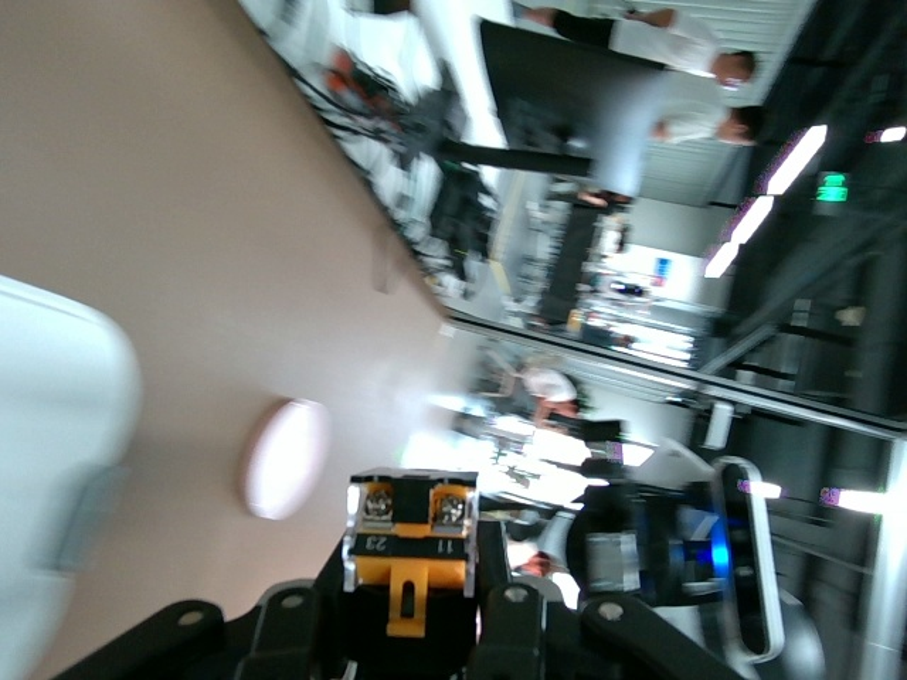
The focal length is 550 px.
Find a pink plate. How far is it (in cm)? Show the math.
Position in the image: (284, 458)
Opposite edges: (266, 519), (300, 400)
Size in pixels = sqrt((300 - 266)^2 + (519 - 400)^2) = 124 px
Physical size ≈ 19.3 cm
Depth = focal length * physical size / size in pixels = 550 * 19.3 / 124 = 85.6 cm
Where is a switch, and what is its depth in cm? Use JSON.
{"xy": [411, 551], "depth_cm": 11.8}
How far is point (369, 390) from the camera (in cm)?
114.8
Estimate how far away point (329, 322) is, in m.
0.902
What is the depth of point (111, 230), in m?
0.468
